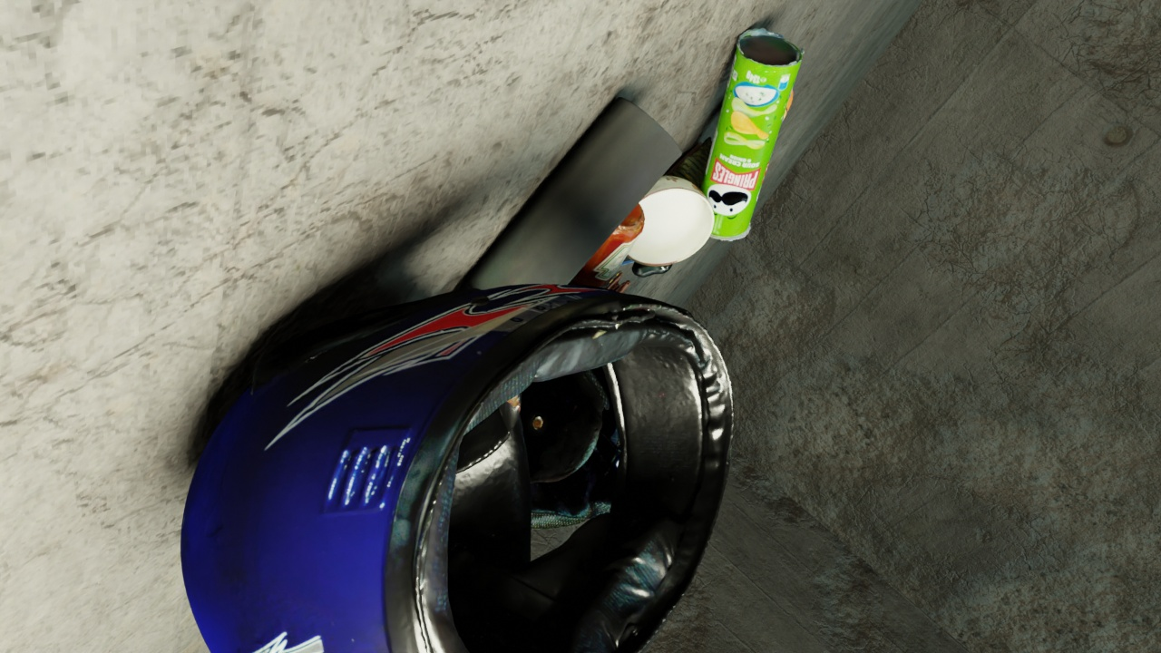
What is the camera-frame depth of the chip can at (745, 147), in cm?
92.8
